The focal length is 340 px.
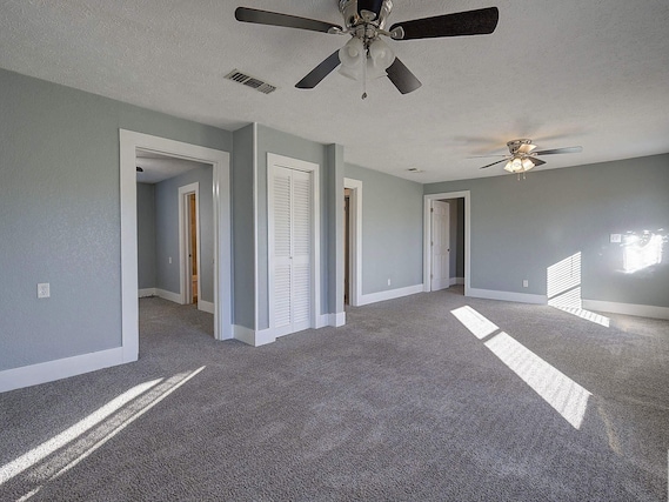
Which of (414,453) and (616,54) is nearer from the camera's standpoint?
(414,453)

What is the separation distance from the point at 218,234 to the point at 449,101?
9.52 ft

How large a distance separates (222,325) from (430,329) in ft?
8.59

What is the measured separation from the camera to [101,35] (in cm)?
223

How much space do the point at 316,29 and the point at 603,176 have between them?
581 cm

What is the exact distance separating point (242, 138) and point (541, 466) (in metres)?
3.98

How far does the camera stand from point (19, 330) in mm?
2811

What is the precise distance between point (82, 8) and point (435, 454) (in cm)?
321

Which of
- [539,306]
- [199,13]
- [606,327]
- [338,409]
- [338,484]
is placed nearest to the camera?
[338,484]

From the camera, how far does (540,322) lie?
4.66 meters

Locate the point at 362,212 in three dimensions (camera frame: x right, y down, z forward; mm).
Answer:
(523, -706, 6063)

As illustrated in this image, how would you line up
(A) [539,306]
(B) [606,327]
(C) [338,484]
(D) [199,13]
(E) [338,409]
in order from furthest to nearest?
1. (A) [539,306]
2. (B) [606,327]
3. (E) [338,409]
4. (D) [199,13]
5. (C) [338,484]

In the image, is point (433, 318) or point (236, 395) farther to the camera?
point (433, 318)

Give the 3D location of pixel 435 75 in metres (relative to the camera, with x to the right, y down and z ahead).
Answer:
(0.81, -1.39, 2.63)

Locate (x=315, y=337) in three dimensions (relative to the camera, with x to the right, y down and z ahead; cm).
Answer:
(-22, 106, 409)

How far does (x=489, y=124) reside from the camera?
12.1ft

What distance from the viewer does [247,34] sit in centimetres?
219

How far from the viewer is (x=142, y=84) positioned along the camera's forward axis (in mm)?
2888

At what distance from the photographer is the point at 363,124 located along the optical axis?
377 cm

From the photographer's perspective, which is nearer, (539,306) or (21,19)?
(21,19)

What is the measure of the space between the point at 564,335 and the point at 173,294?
21.3ft

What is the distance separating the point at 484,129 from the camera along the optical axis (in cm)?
388

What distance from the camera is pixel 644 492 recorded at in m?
1.50
